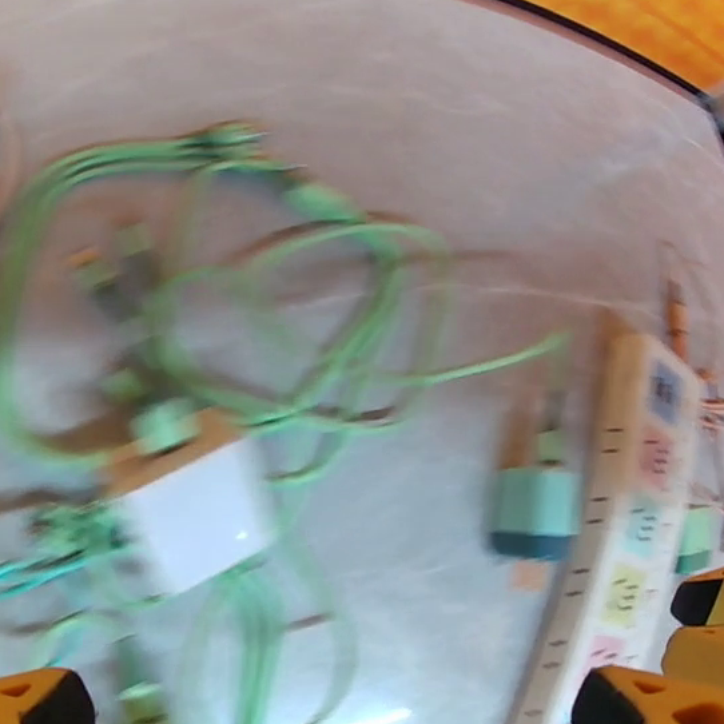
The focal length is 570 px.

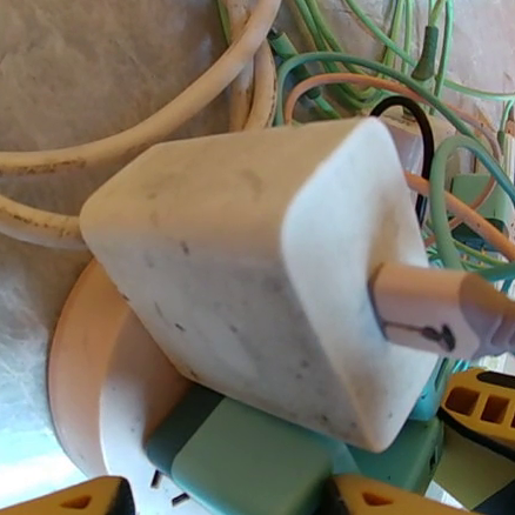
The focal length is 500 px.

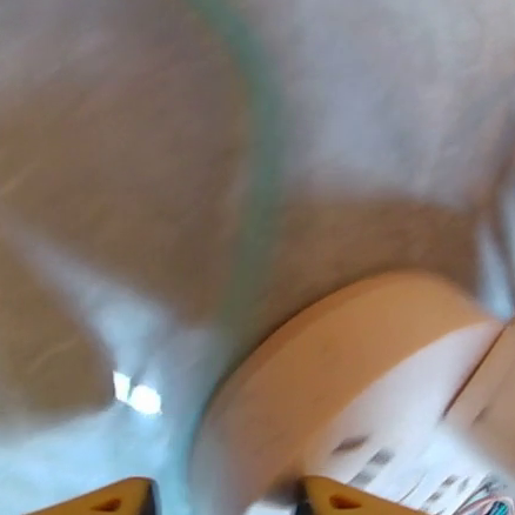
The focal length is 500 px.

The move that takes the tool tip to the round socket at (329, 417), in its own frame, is 0.018 m to the right, 0.018 m up and 0.002 m forward.
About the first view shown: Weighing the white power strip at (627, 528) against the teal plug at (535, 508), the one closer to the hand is the teal plug.
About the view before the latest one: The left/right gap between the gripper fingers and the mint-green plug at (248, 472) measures 0.004 m to the right.
